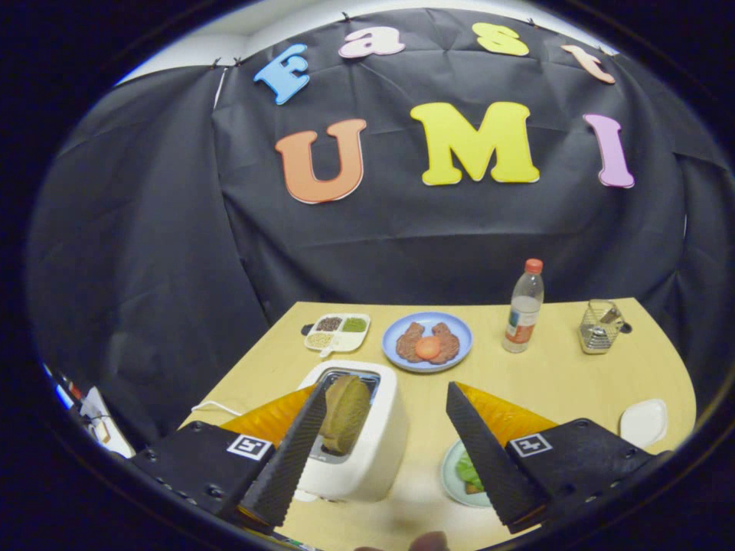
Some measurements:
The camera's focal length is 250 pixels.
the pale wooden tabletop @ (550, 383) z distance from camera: 34 centimeters
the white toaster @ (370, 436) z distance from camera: 19 centimeters
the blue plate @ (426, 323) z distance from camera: 61 centimeters
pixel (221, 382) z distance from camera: 47 centimeters
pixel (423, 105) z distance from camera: 55 centimeters
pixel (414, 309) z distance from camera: 70 centimeters
